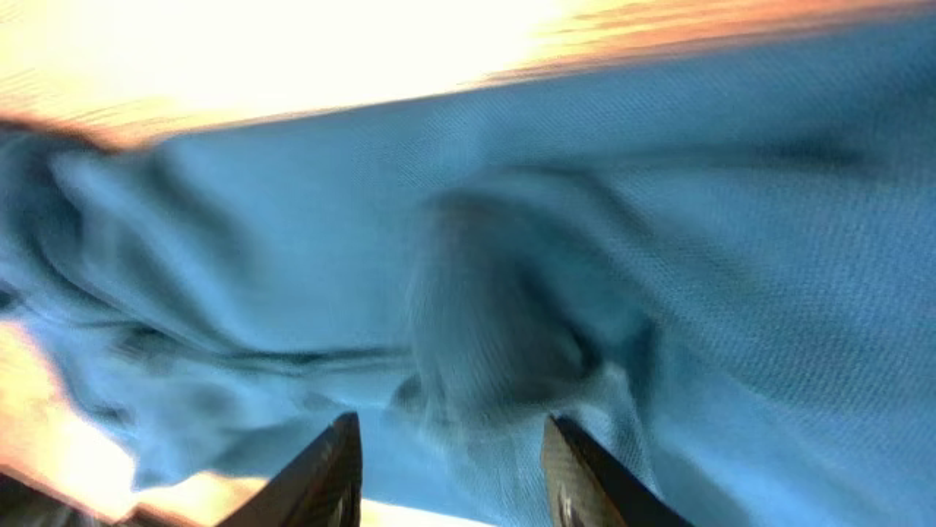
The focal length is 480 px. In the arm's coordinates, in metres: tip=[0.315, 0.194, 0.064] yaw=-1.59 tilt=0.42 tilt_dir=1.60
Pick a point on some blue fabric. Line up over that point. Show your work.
Blue fabric: at (499, 283)
Spot straight below the gripper: (548, 295)
Error right in the picture ≈ -0.014 m
Error up in the picture ≈ 0.003 m
Picture right, in the arm's axes = (cos(yaw), sin(yaw)) = (cos(-1.59), sin(-1.59)) = (-0.019, -1.000)
Picture up, in the arm's axes = (-sin(yaw), cos(yaw)) = (1.000, -0.019)
Move = error right × picture right + error up × picture up = -0.014 × (-0.019, -1.000) + 0.003 × (1.000, -0.019) = (0.003, 0.014) m
Goal = tip + move = (0.315, 0.194) + (0.003, 0.014) = (0.318, 0.208) m
Distance to move = √(0.003² + 0.014²) = 0.014 m
Lined up before moving (within 0.02 m)? 0.014 < 0.02, so yes
